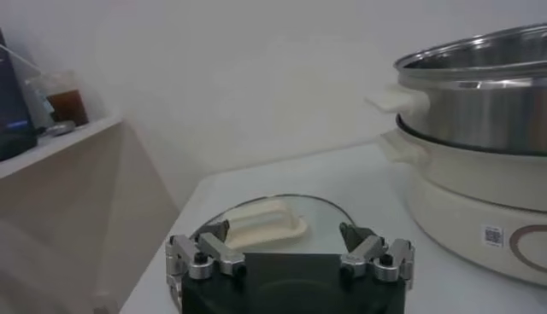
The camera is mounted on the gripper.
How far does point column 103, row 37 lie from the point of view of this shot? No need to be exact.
64 cm
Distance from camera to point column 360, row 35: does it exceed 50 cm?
Yep
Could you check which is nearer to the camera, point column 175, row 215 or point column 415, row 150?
Point column 415, row 150
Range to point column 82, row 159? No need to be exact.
77 cm
